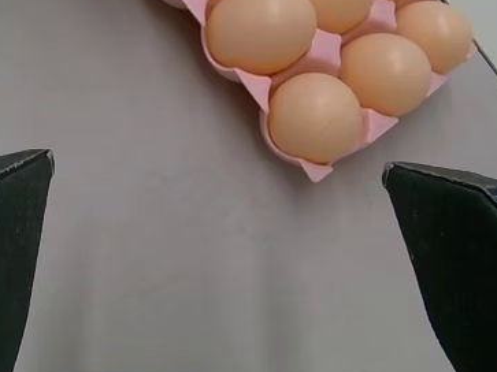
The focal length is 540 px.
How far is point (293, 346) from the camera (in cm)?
21.2
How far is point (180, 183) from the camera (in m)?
0.227
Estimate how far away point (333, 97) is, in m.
0.220
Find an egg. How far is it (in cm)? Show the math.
Pixel: (260, 29)
Edges: (209, 14), (312, 40)
Size in the image = √((312 − 209)² + (40 − 14)²) = 106 px
Real size ≈ 4.5 cm
Depth = focal length × real size ÷ size in the image = 540 × 4.5 ÷ 106 = 22.9 cm
